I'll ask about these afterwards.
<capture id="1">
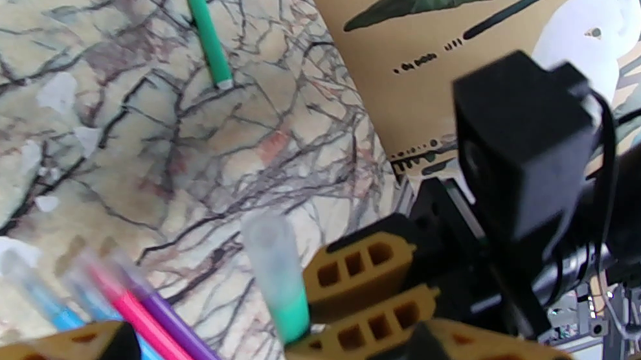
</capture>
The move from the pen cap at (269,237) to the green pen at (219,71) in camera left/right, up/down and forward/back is 0.050 m left, 0.085 m up and 0.278 m forward.
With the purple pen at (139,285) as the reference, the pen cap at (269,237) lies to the right in the picture.
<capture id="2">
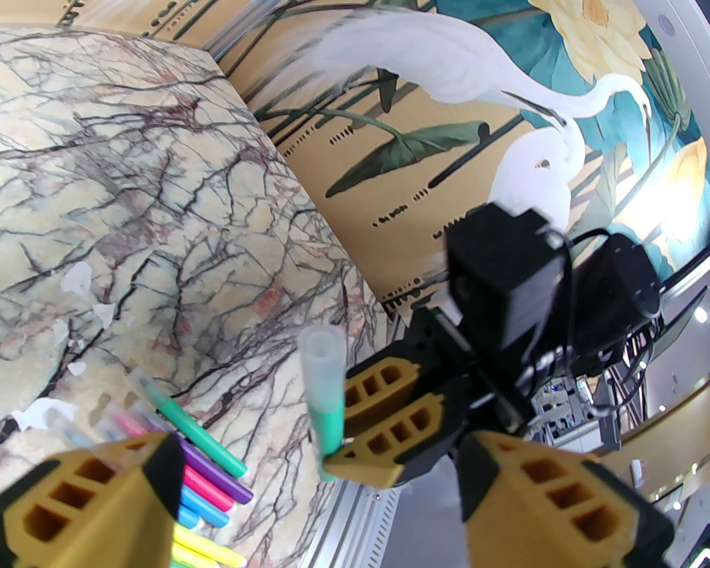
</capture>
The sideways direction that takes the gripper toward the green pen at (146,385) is left.
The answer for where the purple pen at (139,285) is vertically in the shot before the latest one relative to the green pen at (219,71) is down.
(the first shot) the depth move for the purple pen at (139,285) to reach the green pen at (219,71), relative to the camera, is farther
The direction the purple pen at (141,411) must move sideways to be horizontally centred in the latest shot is right.
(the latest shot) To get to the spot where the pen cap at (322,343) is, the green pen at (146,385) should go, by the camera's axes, 0.137 m right, 0.065 m up and 0.137 m back.
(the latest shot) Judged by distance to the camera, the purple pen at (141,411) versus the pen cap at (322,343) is farther.
